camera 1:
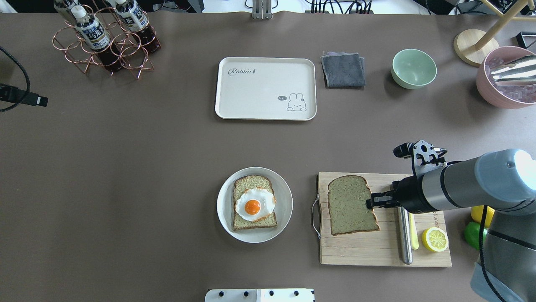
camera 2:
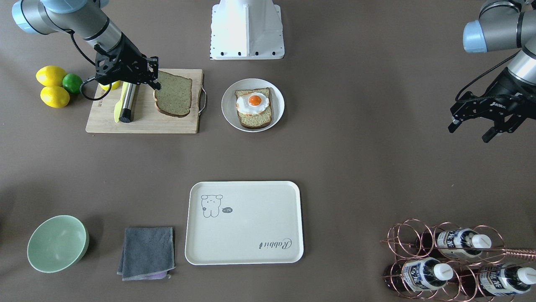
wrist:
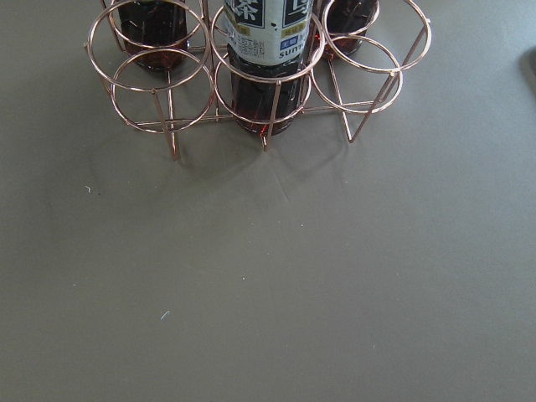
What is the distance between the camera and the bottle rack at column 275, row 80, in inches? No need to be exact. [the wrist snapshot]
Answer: 11
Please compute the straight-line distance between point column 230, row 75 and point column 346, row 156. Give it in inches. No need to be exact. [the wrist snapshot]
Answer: 6
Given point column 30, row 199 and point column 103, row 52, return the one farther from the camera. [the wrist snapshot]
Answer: point column 103, row 52
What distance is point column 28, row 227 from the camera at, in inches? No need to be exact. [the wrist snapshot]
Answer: 14
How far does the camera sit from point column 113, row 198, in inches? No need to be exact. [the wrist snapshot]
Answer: 14
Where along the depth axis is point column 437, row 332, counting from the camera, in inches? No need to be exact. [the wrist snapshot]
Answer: 14
